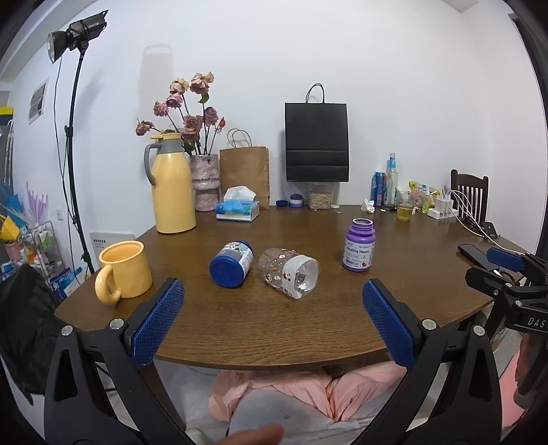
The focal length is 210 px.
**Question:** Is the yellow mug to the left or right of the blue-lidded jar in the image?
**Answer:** left

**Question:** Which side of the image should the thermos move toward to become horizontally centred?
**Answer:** right

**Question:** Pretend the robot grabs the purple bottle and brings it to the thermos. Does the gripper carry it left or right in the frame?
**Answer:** left

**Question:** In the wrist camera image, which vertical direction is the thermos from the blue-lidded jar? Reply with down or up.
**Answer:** up

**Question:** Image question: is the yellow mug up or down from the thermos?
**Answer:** down

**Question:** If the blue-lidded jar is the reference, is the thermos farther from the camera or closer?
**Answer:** farther

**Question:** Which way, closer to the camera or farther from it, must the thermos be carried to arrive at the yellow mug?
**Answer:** closer

